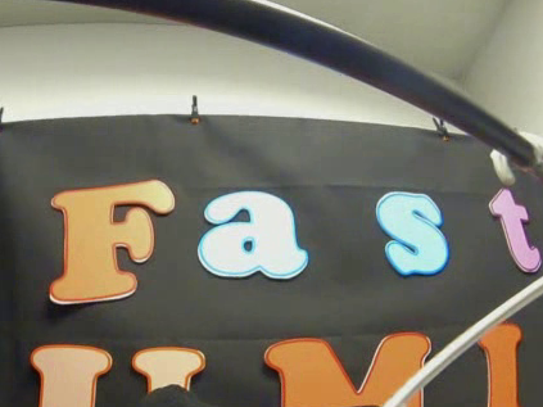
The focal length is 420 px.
Tell me whether the spot at pixel (118, 277) is closer to the camera than the spot at pixel (422, 279). (yes/no)
yes
The spot at pixel (469, 248) is how far from the camera? Roughly is fine.
about 96 cm
What's the depth to the spot at pixel (162, 194)? Roughly is fine.
about 84 cm
Determine whether the spot at pixel (313, 4) is positioned at a distance of less than 100 cm from the camera. (yes/no)
no
Distance of the spot at pixel (354, 7) from the lens? Roughly is fine.
about 185 cm
Could you estimate how far the spot at pixel (121, 53) is from the camera? Roughly is fine.
about 141 cm
How far does the spot at pixel (469, 248) sit from the spot at pixel (422, 279)? Roughly is fine.
about 20 cm
Distance from the spot at pixel (313, 4) to the spot at pixel (354, 7)? Roughly is fine.
about 22 cm
